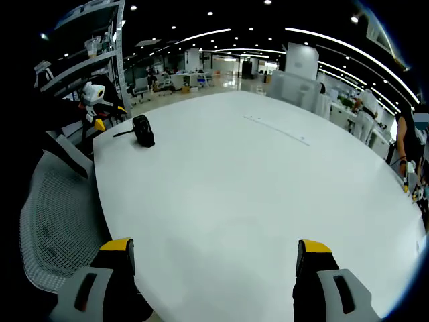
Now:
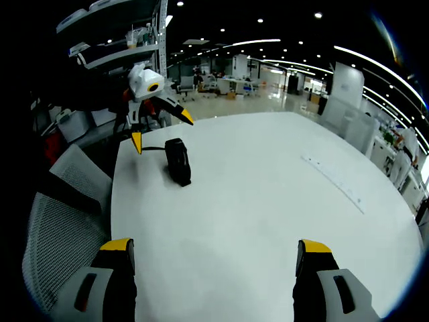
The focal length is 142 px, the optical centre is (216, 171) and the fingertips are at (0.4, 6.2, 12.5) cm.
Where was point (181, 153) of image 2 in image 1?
[145, 122]
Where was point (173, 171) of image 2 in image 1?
[141, 139]
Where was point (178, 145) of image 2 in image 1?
[142, 119]
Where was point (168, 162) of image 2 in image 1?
[137, 136]
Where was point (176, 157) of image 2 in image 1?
[142, 125]
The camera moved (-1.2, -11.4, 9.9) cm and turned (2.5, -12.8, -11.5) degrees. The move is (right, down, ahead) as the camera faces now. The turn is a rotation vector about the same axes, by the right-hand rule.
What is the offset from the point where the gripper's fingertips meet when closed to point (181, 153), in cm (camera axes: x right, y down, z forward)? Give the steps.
Match in image 1: (145, 122)
Lens distortion: too large to triangulate
Estimated depth: about 31.5 cm
Right of the camera: about -7.9 cm
Down from the camera: about -4.2 cm
Offset = (right, down, depth) - fingertips = (-7.9, -4.2, 31.5) - (0.4, 6.2, 12.5) = (-8.3, -10.4, 19.0) cm
Between the fingers? no
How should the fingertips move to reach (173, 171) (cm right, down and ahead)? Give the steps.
Match in image 1: (141, 139)
Lens distortion: too large to triangulate
Estimated depth: about 32.7 cm
Right of the camera: about -10.2 cm
Down from the camera: about -0.1 cm
Offset = (right, down, depth) - fingertips = (-10.2, -0.1, 32.7) - (0.4, 6.2, 12.5) = (-10.6, -6.3, 20.2) cm
Between the fingers? no
